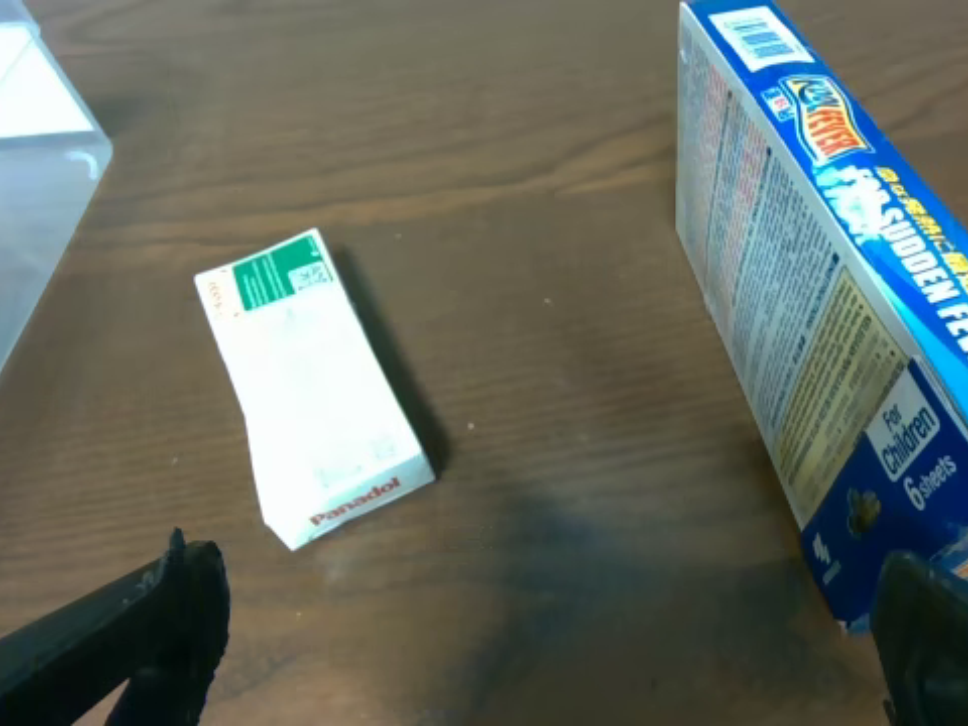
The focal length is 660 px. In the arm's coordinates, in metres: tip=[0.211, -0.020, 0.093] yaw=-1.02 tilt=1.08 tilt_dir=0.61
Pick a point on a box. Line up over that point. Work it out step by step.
Box: pixel (946, 434)
Spot straight below the gripper: (589, 718)
Error right in the image ≈ 0.067 m
Error up in the image ≈ 0.029 m
Image right, in the arm's axes = (cos(yaw), sin(yaw)) = (cos(-1.02), sin(-1.02)) = (0.523, -0.852)
Image up, in the arm's axes = (-sin(yaw), cos(yaw)) = (0.852, 0.523)
Move = error right × image right + error up × image up = 0.067 × (0.523, -0.852) + 0.029 × (0.852, 0.523) = (0.060, -0.042) m
Goal = tip + move = (0.211, -0.020) + (0.060, -0.042) = (0.271, -0.062) m
Distance to move = √(0.060² + (-0.042)²) = 0.073 m
Lined up already (within 0.02 m)? 0.073 ≥ 0.02, so no
